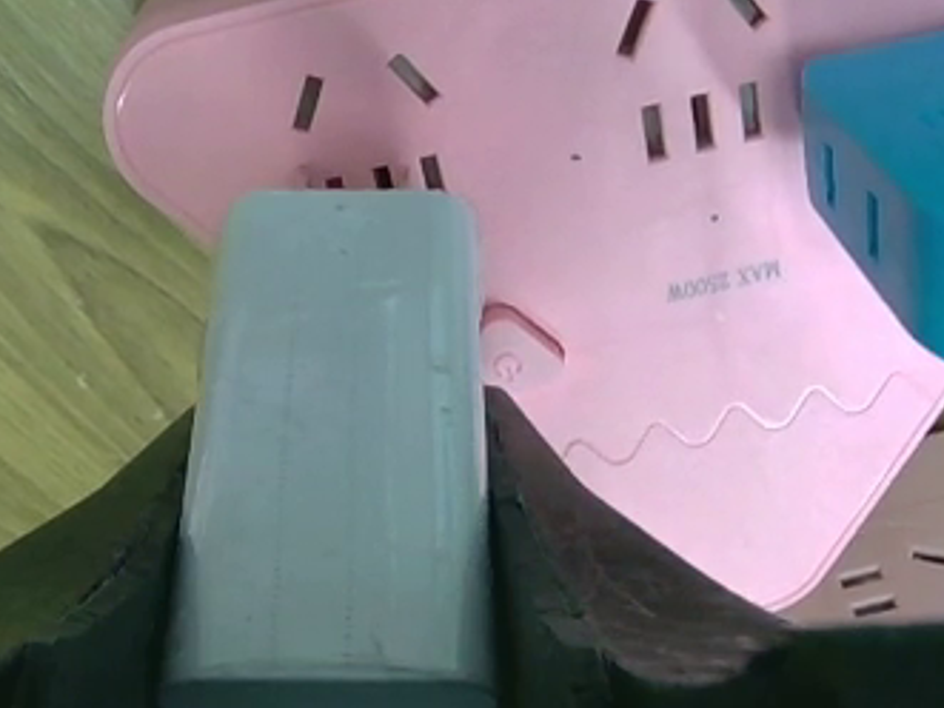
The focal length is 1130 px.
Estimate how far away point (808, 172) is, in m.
0.142
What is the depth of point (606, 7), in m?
0.135
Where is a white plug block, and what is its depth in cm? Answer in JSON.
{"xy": [326, 695], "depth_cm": 9.7}
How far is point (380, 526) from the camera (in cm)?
10.3
